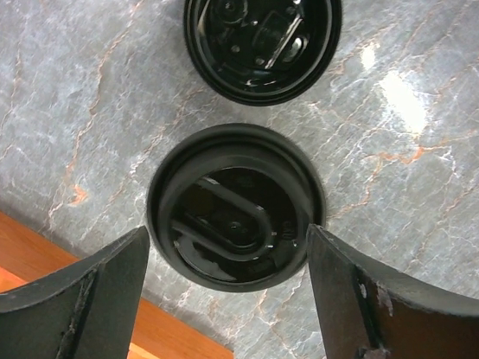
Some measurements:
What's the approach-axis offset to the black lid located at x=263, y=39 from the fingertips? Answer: 12.3 centimetres
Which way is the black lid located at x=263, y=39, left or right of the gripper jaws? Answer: right
